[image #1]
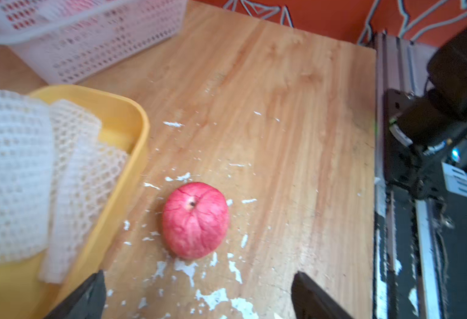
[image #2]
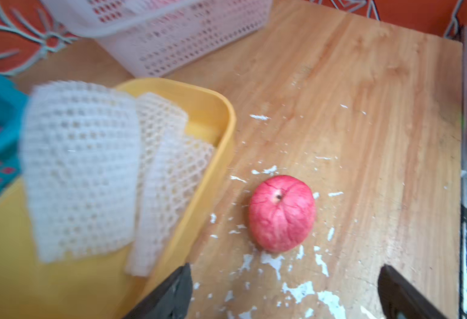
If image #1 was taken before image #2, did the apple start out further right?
no
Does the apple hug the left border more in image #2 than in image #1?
no
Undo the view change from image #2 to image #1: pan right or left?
left
